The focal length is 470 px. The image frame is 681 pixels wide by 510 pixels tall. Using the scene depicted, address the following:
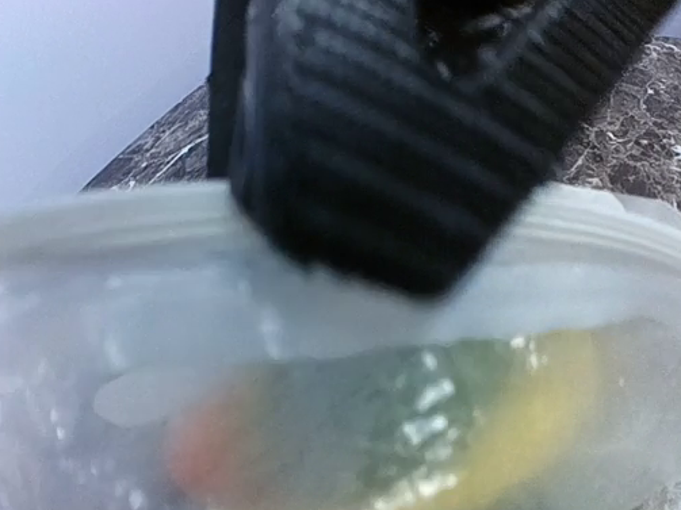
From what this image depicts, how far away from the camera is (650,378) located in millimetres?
177

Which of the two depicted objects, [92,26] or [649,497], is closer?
[649,497]

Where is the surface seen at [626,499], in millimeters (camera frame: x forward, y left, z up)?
(141, -113, -96)

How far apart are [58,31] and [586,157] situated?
0.588 metres

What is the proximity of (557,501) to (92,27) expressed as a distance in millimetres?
665

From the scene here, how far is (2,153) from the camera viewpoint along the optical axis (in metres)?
0.432

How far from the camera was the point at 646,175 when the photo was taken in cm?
26.2

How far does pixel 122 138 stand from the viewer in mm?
573

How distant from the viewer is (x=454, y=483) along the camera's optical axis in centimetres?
16.8

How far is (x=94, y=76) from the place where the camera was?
20.34 inches

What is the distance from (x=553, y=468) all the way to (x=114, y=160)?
56.2 centimetres

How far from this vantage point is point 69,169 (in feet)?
1.685

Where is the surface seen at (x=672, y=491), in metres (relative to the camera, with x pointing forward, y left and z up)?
(0.136, -0.133, -0.093)

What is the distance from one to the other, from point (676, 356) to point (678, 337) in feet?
0.042

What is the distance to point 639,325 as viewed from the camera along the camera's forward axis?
0.657 feet

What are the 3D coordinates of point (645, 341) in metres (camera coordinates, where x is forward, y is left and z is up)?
(0.192, -0.150, -0.042)

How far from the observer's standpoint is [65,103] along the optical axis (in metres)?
0.490

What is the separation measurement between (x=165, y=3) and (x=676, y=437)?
73.9 centimetres
